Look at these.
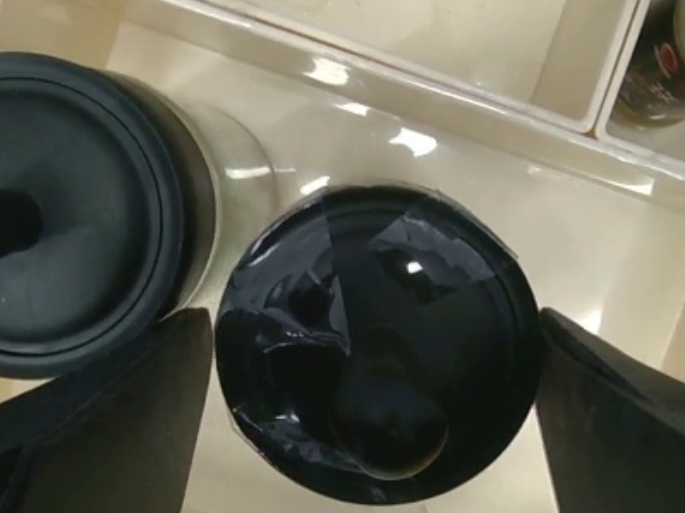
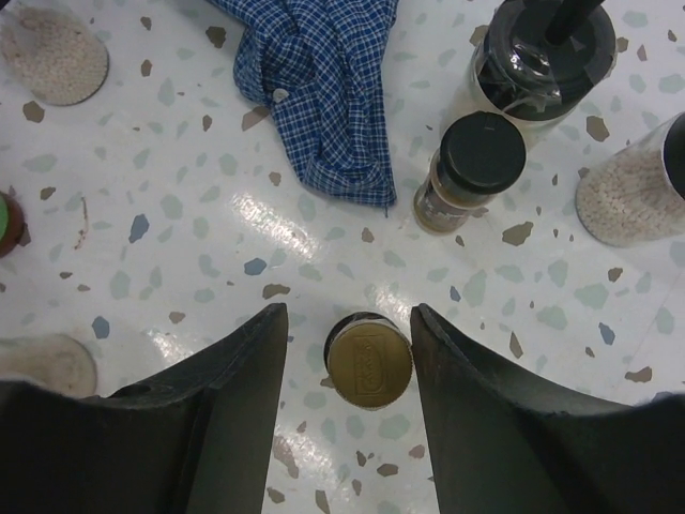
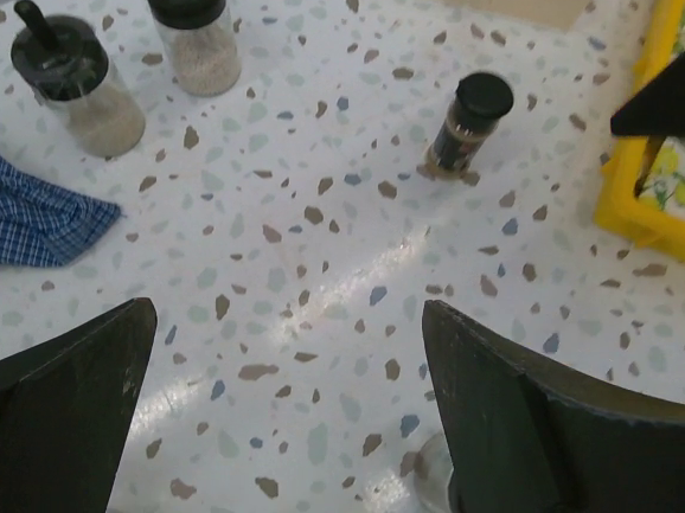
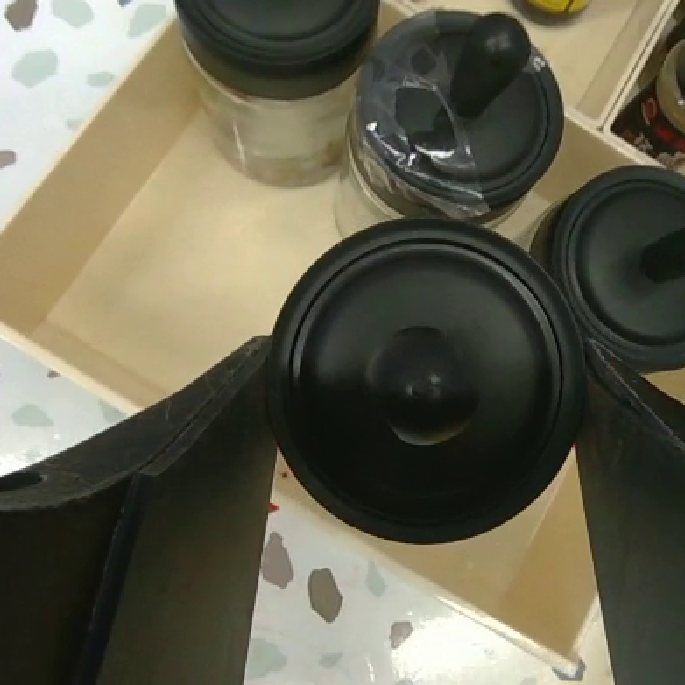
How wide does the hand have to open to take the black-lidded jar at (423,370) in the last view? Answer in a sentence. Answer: A gripper closing on the black-lidded jar at (423,370) in the last view needs an opening of about 60mm.
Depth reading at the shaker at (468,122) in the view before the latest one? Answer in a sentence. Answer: The shaker at (468,122) in the view before the latest one is at a depth of 337mm.
